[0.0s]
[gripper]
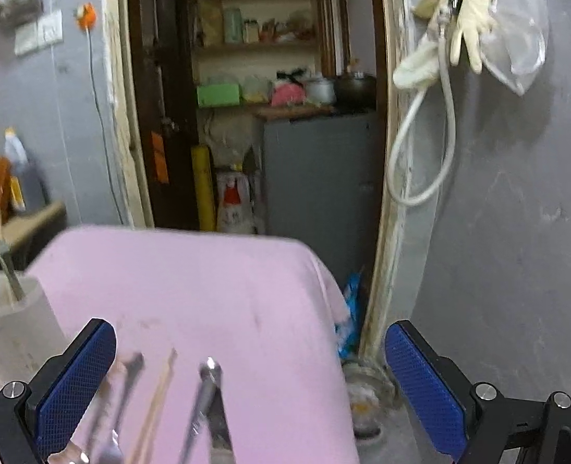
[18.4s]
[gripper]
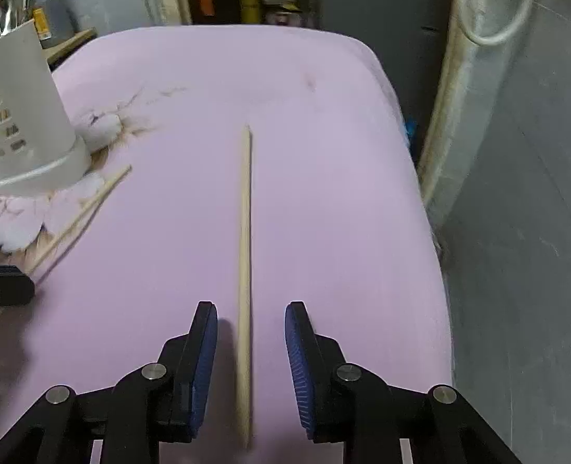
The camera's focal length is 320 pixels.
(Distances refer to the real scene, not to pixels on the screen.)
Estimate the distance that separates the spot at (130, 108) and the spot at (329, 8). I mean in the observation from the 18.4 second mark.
90.8 centimeters.
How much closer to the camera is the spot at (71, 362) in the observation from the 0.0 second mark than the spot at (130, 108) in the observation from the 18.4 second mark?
19.5 centimeters.
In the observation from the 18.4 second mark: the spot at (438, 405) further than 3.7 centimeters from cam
Yep.
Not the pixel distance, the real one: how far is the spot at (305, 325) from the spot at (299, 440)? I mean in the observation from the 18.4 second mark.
4.7 centimeters.
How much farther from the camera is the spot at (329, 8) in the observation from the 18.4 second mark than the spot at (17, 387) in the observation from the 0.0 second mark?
80.8 centimeters.
